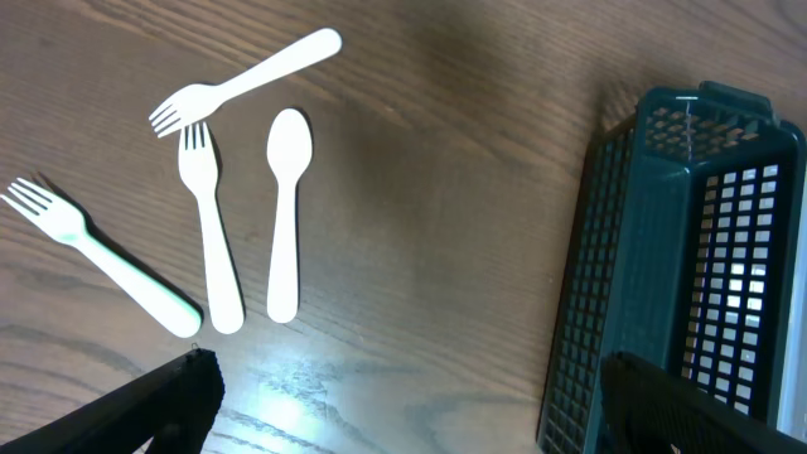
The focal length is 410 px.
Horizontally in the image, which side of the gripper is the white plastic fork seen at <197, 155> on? left
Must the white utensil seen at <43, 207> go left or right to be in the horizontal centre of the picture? right
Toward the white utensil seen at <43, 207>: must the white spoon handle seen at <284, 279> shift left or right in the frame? left
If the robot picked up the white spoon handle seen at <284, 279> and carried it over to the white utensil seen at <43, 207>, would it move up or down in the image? up
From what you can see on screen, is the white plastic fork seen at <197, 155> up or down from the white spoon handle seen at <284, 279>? up
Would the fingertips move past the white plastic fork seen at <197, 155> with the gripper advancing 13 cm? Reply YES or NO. NO
